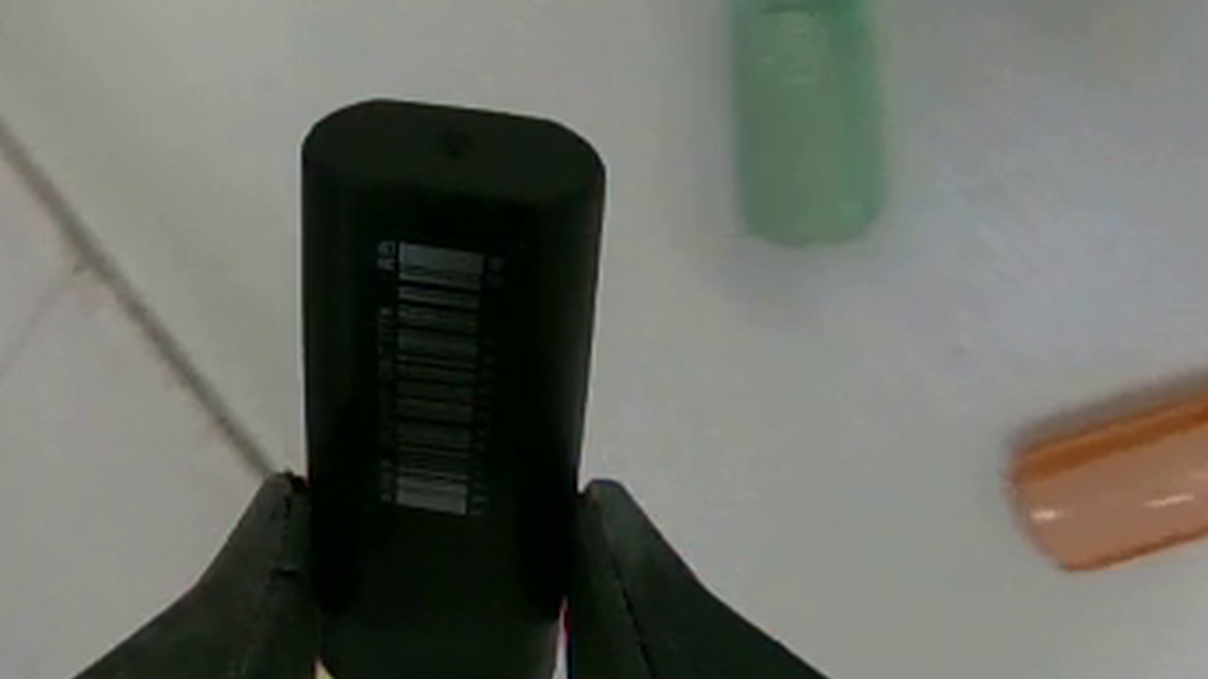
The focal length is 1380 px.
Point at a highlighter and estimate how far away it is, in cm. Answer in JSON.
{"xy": [446, 397], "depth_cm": 11.8}
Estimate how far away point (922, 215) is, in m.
0.276
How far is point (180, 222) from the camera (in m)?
0.399
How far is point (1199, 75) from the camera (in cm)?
23.9
